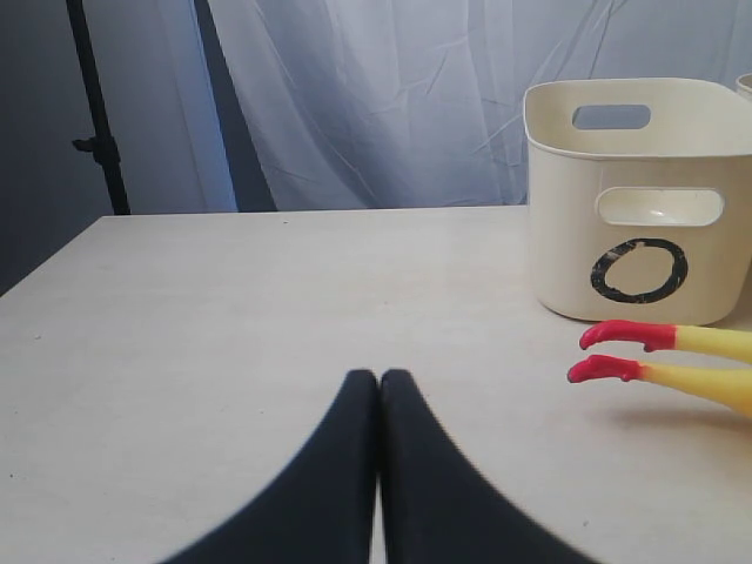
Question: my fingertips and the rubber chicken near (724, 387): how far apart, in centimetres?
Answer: around 31.4 centimetres

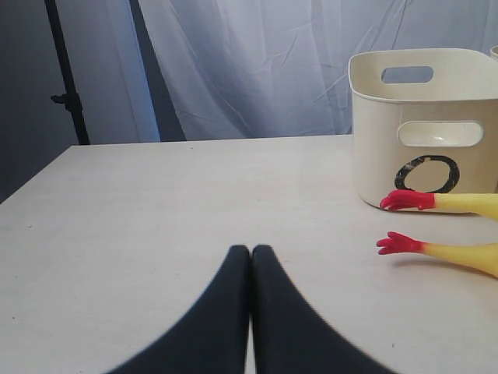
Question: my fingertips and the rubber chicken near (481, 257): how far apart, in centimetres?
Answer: around 31.4 centimetres

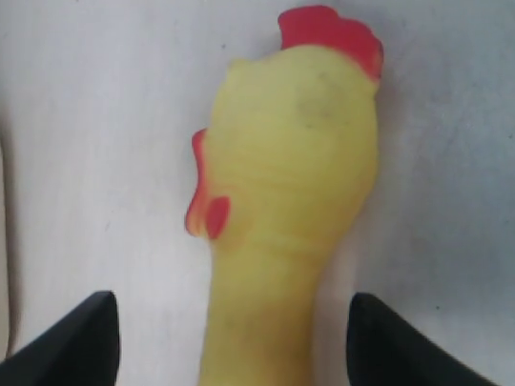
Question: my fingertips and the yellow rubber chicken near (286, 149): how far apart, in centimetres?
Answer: around 4.7 centimetres

